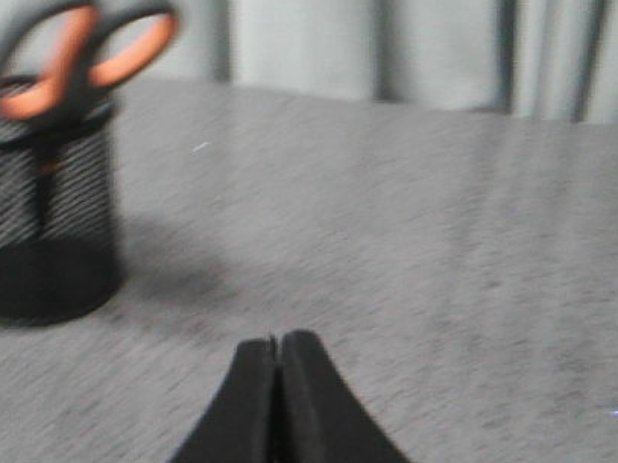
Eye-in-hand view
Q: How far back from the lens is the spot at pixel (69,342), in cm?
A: Estimated at 34.6cm.
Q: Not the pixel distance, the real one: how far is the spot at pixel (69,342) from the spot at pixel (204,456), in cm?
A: Best guess: 28.6cm.
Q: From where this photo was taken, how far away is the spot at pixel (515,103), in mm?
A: 647mm.
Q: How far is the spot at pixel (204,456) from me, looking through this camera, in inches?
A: I'd estimate 3.2in.
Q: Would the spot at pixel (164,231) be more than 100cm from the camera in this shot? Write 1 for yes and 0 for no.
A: 0
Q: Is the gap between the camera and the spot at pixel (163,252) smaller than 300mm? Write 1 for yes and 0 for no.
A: 0
